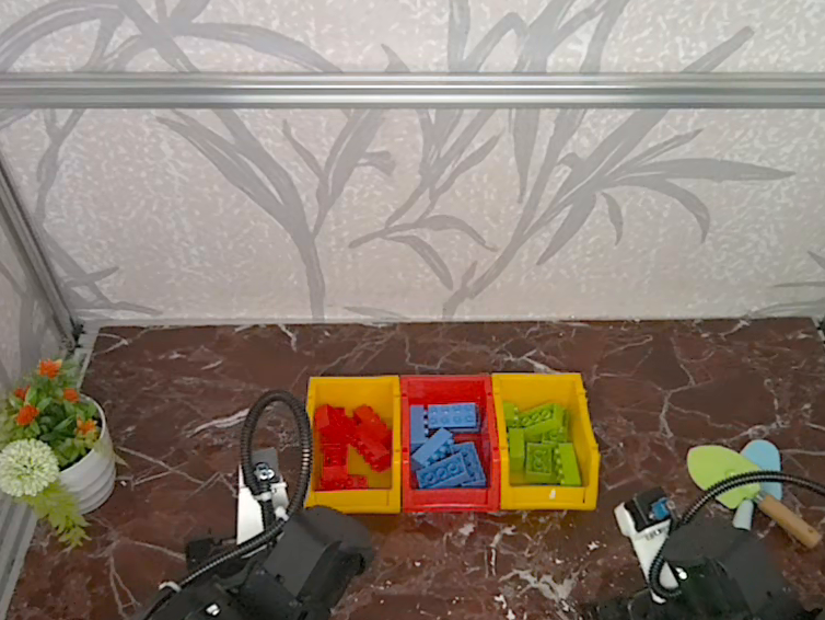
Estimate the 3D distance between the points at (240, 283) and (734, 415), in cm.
74.5
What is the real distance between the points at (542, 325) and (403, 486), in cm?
39.6
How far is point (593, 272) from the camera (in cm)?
120.4
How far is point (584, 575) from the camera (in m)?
0.970
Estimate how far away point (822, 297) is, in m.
1.241
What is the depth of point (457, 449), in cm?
105.3
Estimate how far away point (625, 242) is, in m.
1.166
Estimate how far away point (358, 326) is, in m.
1.246
